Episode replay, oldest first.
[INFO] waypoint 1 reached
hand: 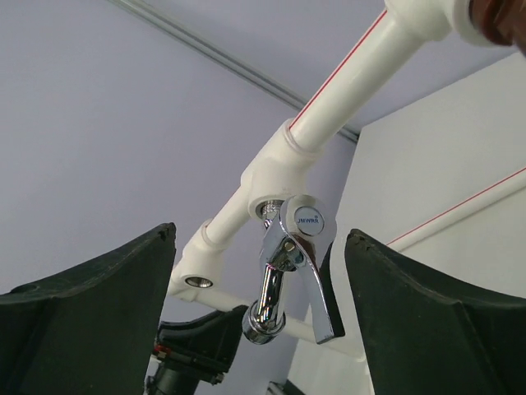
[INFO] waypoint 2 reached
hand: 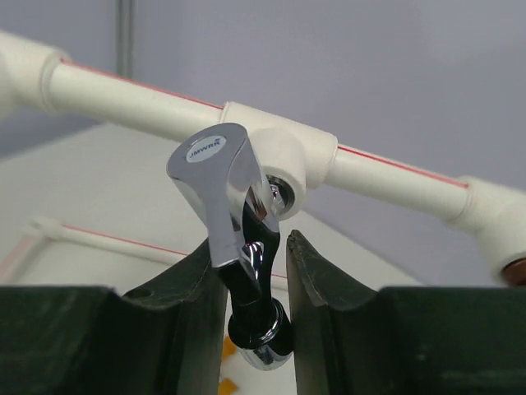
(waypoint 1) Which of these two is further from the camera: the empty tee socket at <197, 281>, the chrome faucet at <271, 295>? The empty tee socket
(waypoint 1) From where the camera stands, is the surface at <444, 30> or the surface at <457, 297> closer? The surface at <457, 297>
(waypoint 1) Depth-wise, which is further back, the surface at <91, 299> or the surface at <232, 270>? The surface at <232, 270>
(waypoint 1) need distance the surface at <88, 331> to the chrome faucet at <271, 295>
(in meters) 0.107m
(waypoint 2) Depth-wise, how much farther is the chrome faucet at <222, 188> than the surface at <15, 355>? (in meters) 0.058m
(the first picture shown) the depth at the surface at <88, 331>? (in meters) 0.079m
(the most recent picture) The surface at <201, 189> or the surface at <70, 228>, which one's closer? The surface at <201, 189>
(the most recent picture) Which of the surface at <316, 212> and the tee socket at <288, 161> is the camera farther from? The surface at <316, 212>
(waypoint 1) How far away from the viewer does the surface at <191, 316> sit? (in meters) 0.760m
